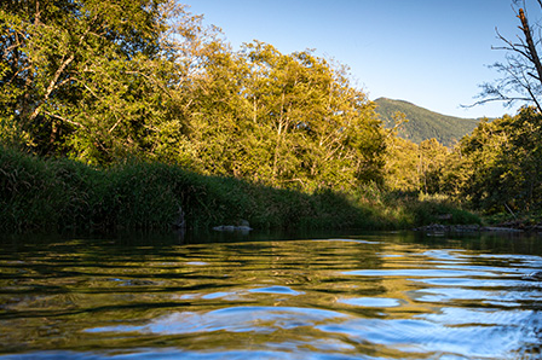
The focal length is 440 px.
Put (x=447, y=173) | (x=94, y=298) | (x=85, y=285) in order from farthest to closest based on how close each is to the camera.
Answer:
(x=447, y=173) > (x=85, y=285) > (x=94, y=298)

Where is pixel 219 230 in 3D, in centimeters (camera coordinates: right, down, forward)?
(-156, 156, 1370)

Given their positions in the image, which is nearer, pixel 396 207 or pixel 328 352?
pixel 328 352

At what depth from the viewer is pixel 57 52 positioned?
21.0 metres

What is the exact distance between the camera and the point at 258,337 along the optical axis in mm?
1624

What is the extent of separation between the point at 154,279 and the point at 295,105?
1214 inches

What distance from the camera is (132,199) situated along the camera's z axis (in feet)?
40.3

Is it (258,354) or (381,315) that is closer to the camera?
(258,354)

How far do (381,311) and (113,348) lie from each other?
1.30 meters

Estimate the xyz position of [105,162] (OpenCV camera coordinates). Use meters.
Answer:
(-7.48, -0.76, 20.83)

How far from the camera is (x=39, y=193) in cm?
985

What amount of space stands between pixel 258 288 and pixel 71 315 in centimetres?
120

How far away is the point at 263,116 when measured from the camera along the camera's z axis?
33.4m

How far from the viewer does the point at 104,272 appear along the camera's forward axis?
364cm

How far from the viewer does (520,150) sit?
61.9 feet

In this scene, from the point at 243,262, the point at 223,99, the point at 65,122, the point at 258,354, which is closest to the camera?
the point at 258,354

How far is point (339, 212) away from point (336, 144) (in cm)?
1448

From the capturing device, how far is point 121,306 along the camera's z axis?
7.43 ft

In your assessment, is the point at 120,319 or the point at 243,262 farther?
the point at 243,262

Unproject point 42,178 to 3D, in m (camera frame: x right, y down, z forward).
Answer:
(-5.02, -0.02, 10.16)

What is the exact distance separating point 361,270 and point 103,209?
915 centimetres

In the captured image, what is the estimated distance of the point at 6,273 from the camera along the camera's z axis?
3.37 m

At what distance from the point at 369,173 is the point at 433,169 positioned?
3789cm
